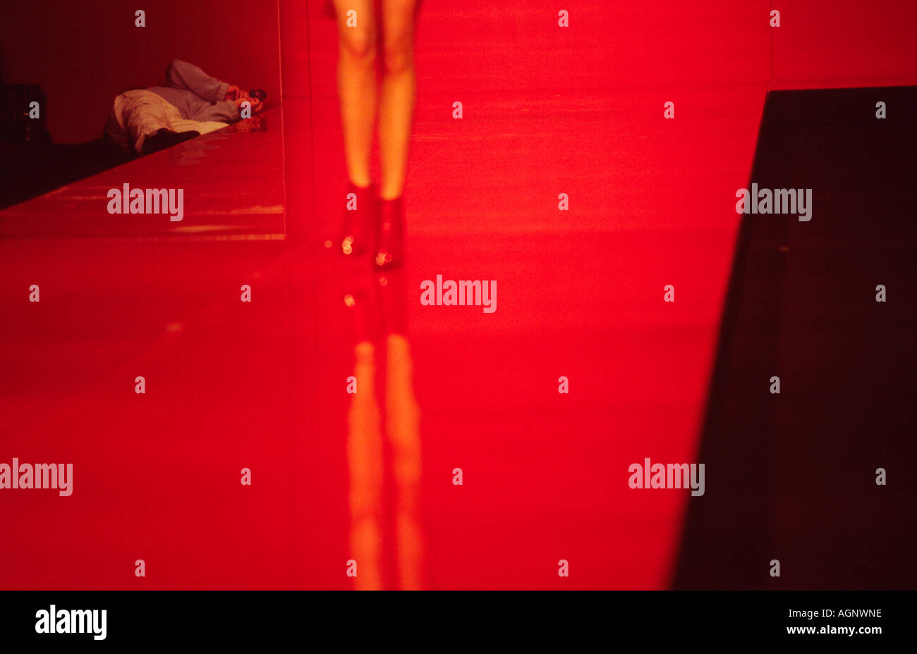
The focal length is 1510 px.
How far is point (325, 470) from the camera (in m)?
2.712
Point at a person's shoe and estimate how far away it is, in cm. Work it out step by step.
Location: (390, 234)
Opposite edges: (387, 268), (395, 198)
Apparent span = √((395 − 387)² + (268 − 198)²) = 70 px
Real span ≈ 18.3 cm
Depth = focal length × real span ÷ apparent span = 1510 × 18.3 ÷ 70 = 394.8 cm
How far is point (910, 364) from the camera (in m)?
3.003
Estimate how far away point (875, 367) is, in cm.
300.8
